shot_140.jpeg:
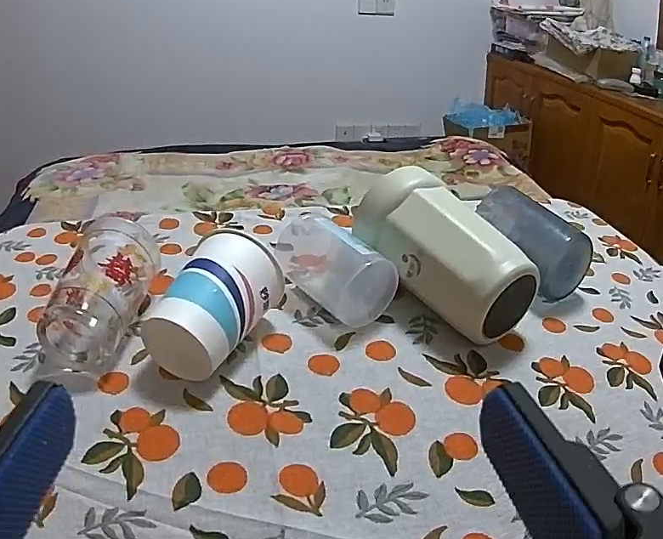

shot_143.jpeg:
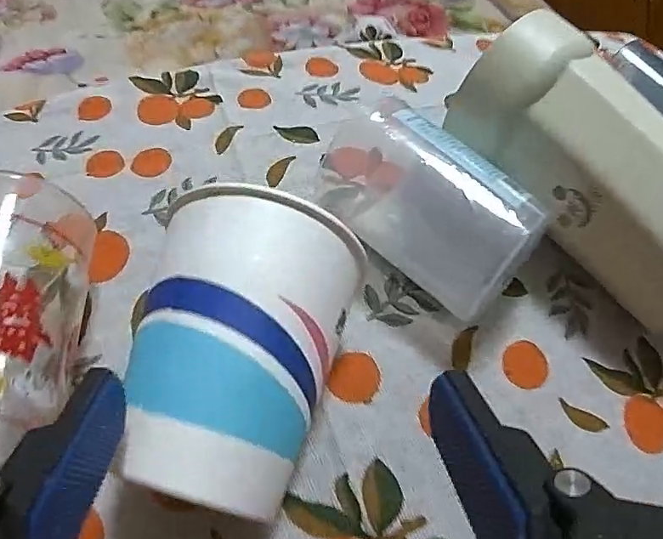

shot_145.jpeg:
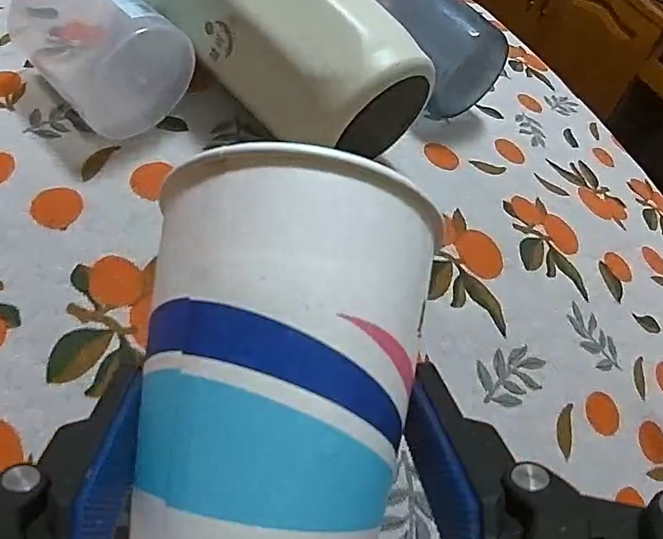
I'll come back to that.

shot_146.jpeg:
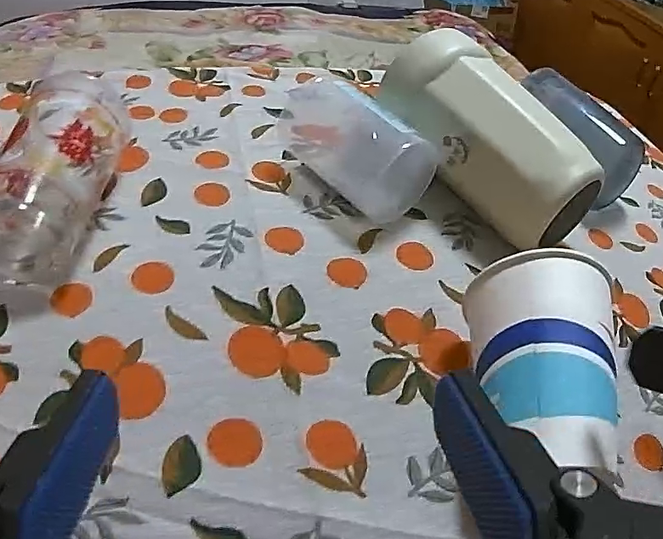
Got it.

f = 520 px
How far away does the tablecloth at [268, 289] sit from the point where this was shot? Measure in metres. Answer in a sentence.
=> The tablecloth at [268, 289] sits about 0.25 m away.
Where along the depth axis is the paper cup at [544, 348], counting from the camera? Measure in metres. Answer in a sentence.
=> I'd estimate 0.17 m.
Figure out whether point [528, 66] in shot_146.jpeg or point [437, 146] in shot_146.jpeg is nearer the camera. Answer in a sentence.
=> Pretty sure it's point [437, 146] in shot_146.jpeg.
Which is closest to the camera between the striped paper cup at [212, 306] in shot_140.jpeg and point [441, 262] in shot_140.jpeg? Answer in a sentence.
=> The striped paper cup at [212, 306] in shot_140.jpeg is nearer.
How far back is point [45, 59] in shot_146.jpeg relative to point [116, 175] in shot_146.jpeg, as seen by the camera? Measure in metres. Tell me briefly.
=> About 0.63 m further away.
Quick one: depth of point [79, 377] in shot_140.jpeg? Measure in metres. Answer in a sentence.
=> The camera is 0.30 m from point [79, 377] in shot_140.jpeg.
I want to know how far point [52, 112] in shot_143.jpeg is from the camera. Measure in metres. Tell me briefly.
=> 0.26 m.
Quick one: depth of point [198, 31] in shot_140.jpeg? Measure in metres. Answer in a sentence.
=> Point [198, 31] in shot_140.jpeg sits about 1.97 m away.
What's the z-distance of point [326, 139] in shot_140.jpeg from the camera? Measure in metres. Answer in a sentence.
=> Its depth is about 2.37 m.
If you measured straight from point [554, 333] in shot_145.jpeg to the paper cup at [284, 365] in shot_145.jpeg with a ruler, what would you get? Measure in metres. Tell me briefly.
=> roughly 0.17 m
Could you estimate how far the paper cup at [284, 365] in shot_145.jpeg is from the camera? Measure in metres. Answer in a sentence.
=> The camera is 0.09 m from the paper cup at [284, 365] in shot_145.jpeg.
